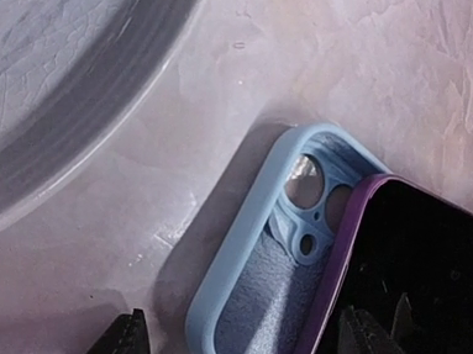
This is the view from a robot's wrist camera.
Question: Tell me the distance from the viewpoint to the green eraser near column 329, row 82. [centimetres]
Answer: Not in frame

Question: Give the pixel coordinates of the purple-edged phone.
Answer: column 446, row 290

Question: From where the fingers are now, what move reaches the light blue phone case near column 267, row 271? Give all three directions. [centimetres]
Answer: Right: 1 centimetre / up: 0 centimetres / forward: 2 centimetres

